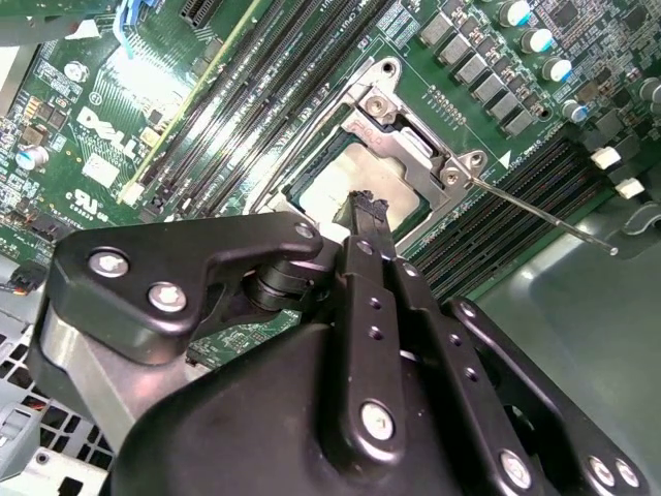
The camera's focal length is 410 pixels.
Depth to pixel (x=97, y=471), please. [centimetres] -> Approx. 17.7 cm
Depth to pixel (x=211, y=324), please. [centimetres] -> Approx. 9.7 cm
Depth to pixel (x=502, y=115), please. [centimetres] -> Approx. 16.3 cm
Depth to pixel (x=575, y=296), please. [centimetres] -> Approx. 18.2 cm
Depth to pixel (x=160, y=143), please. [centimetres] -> Approx. 17.3 cm
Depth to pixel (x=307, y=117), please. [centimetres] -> Approx. 16.9 cm
